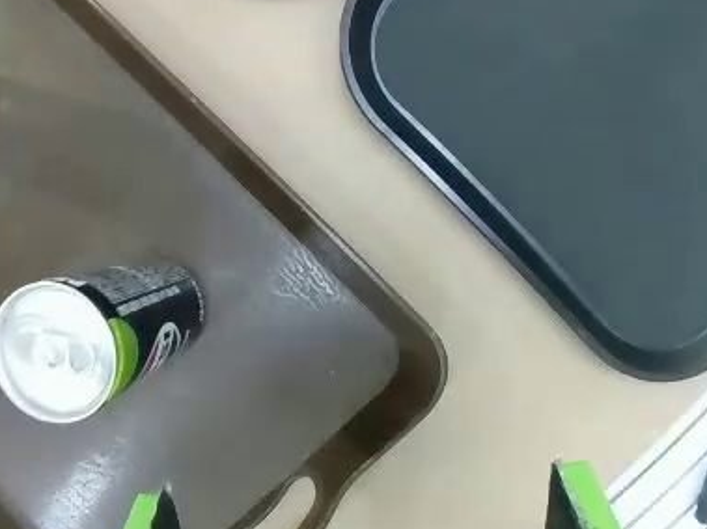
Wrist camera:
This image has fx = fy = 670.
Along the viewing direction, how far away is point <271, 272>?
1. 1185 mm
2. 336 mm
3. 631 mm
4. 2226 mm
2
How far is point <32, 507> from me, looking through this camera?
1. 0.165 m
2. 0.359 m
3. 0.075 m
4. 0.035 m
2
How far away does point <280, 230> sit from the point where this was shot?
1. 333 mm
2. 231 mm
1
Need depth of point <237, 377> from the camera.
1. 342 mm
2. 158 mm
1
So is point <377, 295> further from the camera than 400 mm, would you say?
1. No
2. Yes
1
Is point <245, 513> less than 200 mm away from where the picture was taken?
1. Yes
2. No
2
